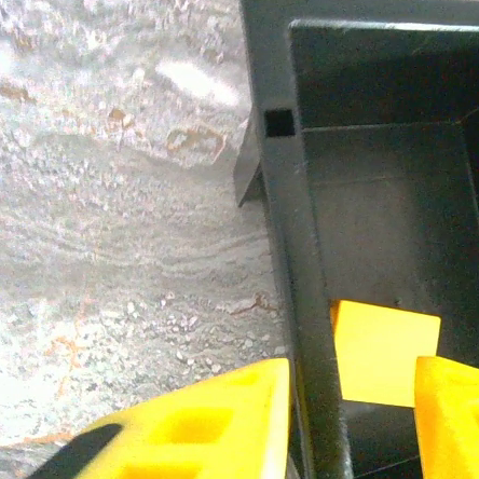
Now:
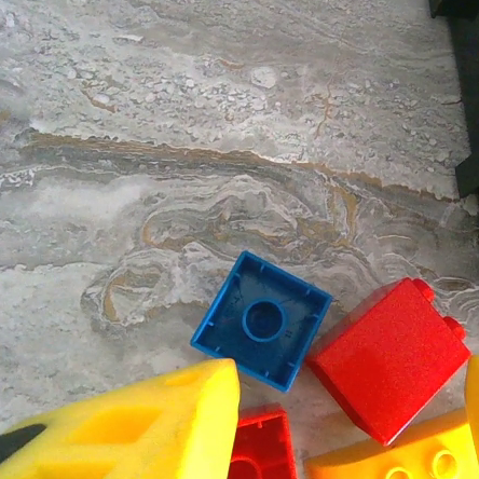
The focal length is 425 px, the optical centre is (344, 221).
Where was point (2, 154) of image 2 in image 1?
out of view
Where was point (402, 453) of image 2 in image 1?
out of view
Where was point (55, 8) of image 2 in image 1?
out of view
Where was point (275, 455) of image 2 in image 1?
out of view
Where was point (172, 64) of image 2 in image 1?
out of view
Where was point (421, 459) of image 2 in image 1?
out of view
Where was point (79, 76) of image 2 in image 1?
out of view
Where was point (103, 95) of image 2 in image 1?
out of view
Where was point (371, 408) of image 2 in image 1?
out of view
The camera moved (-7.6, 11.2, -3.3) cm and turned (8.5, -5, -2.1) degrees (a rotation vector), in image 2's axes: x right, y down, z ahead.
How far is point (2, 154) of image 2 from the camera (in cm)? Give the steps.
Same point in image 1: out of view, so can't triangulate
Depth: about 14.4 cm
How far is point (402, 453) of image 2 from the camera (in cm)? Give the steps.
Same point in image 1: out of view, so can't triangulate
Depth: about 13.1 cm
